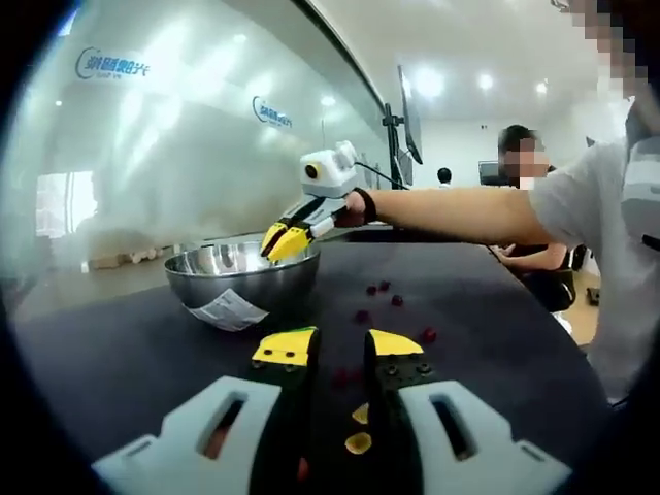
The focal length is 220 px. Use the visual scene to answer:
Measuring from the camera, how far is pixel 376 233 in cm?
133.9

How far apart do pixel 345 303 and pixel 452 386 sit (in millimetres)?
262

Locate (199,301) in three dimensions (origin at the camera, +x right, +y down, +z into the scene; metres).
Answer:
(-0.126, 0.059, 0.167)

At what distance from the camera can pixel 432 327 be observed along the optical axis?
0.220m

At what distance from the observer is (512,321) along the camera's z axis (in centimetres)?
18.7

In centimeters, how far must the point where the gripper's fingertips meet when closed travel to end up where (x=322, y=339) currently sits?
11.2

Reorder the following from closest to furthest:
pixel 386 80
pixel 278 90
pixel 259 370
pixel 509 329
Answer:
pixel 259 370 → pixel 509 329 → pixel 278 90 → pixel 386 80

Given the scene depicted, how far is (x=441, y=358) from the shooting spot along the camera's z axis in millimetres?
162

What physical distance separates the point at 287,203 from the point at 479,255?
0.742m

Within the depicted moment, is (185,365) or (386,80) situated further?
(386,80)

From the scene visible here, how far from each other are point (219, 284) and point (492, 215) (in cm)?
36.0

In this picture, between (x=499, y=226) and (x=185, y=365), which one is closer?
(x=185, y=365)

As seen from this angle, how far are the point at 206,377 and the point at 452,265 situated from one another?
509 mm

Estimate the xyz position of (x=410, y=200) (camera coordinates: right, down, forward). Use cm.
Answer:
(12.3, -6.2, 34.3)

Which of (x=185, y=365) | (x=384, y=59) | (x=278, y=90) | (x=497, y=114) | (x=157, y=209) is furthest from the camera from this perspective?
(x=497, y=114)

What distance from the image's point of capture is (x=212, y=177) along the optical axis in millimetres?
548

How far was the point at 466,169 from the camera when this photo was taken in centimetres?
326.9

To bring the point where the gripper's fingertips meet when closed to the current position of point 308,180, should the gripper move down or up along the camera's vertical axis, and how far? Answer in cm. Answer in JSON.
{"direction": "up", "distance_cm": 13.7}

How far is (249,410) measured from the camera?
0.045 m

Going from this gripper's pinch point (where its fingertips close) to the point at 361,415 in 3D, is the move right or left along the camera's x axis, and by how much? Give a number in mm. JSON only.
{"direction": "right", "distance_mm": 19}

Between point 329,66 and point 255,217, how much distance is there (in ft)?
4.167

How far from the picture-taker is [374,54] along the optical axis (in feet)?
5.216

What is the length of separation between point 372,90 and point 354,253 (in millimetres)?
2414

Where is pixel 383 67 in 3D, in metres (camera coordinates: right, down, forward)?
(0.516, -1.882, 1.829)

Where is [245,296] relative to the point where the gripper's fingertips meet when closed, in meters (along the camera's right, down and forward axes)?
(-0.076, 0.000, 0.049)

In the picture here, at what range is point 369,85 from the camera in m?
2.075

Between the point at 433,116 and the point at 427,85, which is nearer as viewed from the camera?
the point at 427,85
